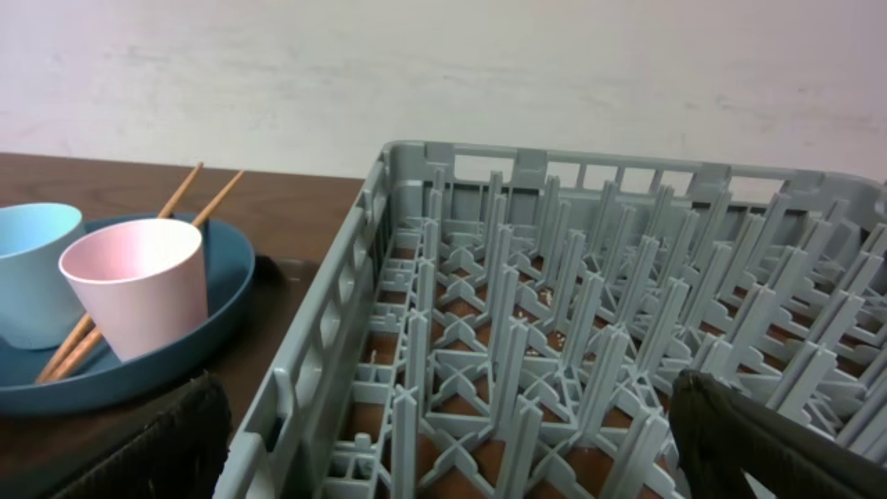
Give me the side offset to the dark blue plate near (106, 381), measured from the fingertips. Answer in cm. 18.7 centimetres to the left or so.
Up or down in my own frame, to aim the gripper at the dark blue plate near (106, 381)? You'd move down.
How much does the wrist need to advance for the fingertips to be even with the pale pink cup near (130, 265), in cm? About 19.7 centimetres.
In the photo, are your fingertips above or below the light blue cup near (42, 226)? In the photo, the fingertips are below the light blue cup near (42, 226).
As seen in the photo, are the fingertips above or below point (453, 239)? The fingertips appear below point (453, 239) in the photo.
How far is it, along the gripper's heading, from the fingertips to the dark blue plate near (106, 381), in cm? 12.2 centimetres in the pointing direction.
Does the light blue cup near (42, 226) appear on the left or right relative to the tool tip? Left, no doubt.
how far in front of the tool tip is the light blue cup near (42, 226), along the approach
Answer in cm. About 21.7 centimetres, forward only.
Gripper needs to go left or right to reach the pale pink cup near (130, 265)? Left, no doubt.
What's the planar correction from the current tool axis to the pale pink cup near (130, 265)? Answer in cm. In gripper coordinates, pointing the fingers straight at the pale pink cup near (130, 265) calls for a shift of 21.1 centimetres to the left and 6.6 centimetres down.
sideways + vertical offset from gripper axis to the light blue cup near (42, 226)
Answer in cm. It's 28.1 centimetres to the left and 4.6 centimetres down in the gripper's frame.
